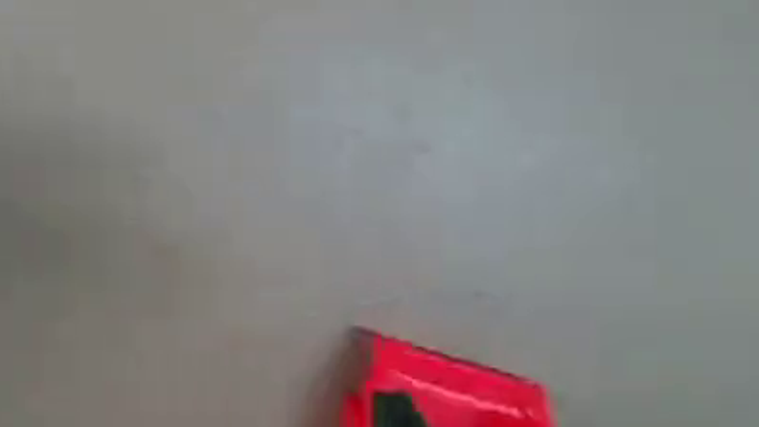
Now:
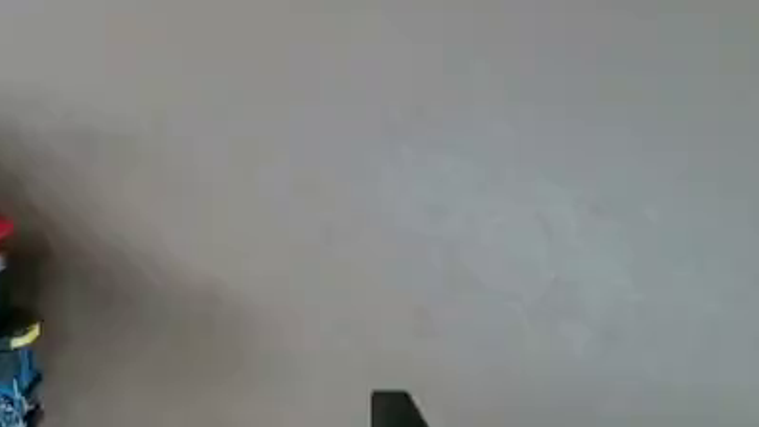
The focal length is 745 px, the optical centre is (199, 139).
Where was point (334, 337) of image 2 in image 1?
[4, 167]
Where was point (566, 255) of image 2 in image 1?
[126, 101]
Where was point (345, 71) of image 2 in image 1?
out of view
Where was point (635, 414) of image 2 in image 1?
[177, 183]
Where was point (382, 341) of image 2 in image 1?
[31, 165]
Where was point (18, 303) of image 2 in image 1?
out of view
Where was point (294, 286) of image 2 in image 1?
out of view
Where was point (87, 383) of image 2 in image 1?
out of view
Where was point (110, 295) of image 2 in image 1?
out of view
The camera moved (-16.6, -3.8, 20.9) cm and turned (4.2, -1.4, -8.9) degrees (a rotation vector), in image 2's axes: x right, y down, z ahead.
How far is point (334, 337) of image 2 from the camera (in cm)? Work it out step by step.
In image 1: (4, 167)
Lens distortion: small
With the camera's turn undone = (4, 167) rotated by (-4.2, 1.4, 8.9) degrees = (16, 192)
Shift in x = 16 − 334 = -318 px
Pixels from centre = 16 − 199 = -183 px
Depth = (focal length × move right − pixels from centre × move ahead) / shift = (745 × (-16.6) − (-183) × 20.9) / (-318) = (-12367 − (-3824.7)) / (-318) = -8542.3 / (-318) = 26.9 cm
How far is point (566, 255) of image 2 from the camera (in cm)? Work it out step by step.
In image 1: (126, 101)
Lens distortion: small
With the camera's turn undone = (126, 101) rotated by (-4.2, 1.4, 8.9) degrees = (147, 146)
Shift in x = 147 − 566 = -419 px
Pixels from centre = 147 − 199 = -52 px
Depth = (focal length × move right − pixels from centre × move ahead) / shift = (745 × (-16.6) − (-52) × 20.9) / (-419) = (-12367 − (-1086.8)) / (-419) = -11280.2 / (-419) = 26.9 cm
